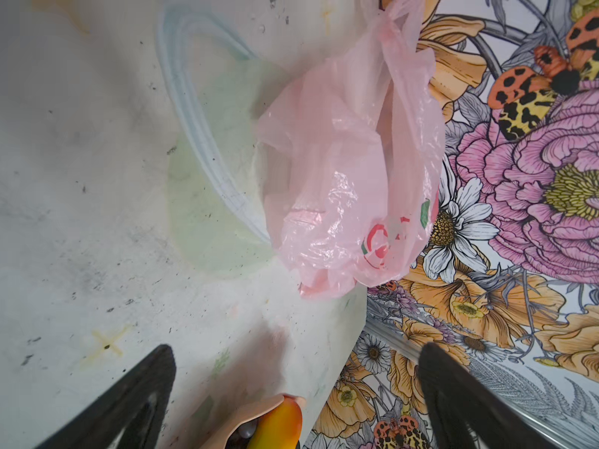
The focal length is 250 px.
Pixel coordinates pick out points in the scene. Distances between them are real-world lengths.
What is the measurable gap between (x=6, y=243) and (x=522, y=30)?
1.590 ft

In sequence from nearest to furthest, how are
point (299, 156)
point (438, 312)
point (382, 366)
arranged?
point (299, 156)
point (438, 312)
point (382, 366)

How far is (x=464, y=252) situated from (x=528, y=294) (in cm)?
13.4

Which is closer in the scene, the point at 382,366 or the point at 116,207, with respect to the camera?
the point at 116,207

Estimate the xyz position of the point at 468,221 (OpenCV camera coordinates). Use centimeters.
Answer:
(32.0, -0.7, 48.1)

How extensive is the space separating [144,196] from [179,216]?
0.096ft

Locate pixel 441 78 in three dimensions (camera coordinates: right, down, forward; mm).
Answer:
(207, -200, 363)

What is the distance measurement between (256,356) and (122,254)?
24.5 centimetres

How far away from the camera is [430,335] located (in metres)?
0.817

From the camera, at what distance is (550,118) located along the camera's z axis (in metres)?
0.322

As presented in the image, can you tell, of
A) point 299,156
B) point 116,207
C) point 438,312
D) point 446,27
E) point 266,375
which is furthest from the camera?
point 438,312

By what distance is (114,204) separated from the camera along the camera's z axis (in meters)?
0.151

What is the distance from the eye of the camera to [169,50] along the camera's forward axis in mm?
147

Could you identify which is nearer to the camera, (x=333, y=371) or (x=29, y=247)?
(x=29, y=247)

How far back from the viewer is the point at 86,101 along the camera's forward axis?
0.411ft

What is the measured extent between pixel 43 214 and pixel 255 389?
1.140 ft

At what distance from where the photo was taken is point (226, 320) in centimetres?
27.3

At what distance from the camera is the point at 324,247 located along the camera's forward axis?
0.255 meters

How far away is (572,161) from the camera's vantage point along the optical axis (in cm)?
33.6

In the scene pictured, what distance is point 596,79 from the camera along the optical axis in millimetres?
279

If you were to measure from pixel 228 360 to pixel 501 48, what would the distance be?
0.485 metres

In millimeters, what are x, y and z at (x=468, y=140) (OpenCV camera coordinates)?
(266, -124, 394)

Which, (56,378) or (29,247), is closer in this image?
(29,247)
